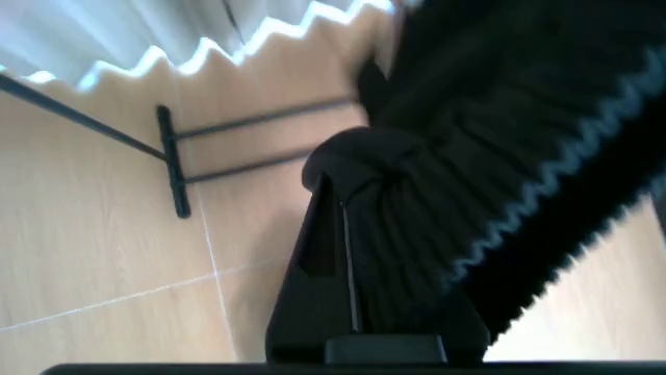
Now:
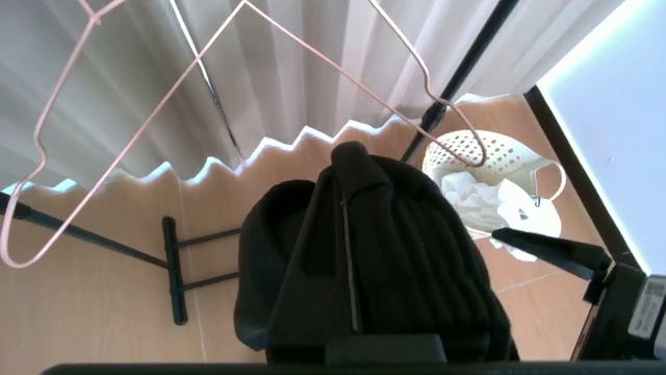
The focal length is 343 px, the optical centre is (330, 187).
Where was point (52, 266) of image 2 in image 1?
[43, 155]
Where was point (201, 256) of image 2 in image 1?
[201, 149]
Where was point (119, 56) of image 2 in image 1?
out of view
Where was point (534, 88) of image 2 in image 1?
out of view
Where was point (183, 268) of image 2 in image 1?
[183, 161]
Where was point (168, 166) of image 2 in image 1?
[157, 47]
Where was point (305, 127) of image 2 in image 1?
[313, 2]
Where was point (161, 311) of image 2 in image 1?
[163, 204]
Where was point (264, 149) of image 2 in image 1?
[268, 36]
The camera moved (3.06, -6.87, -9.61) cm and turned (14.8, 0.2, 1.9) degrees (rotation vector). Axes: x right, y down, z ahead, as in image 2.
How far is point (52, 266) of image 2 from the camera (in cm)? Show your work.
Same point in image 1: (43, 155)
Lens distortion: small
Corrected for the turn = (43, 155) rotated by (-14.8, -0.2, -1.9) degrees = (38, 254)
Parallax in x = 38 − 52 = -14 px
Pixels from centre = 38 − 330 = -292 px
Depth = (focal length × move right − pixels from centre × move ahead) ÷ parallax = (343 × 3.06 − (-292) × (-9.61)) ÷ (-14) = (1049.58 − 2806.12) ÷ (-14) = -1756.54 ÷ (-14) = 125.5 cm
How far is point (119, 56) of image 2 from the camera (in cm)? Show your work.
Same point in image 1: out of view, so can't triangulate
Depth ≈ 79.8 cm
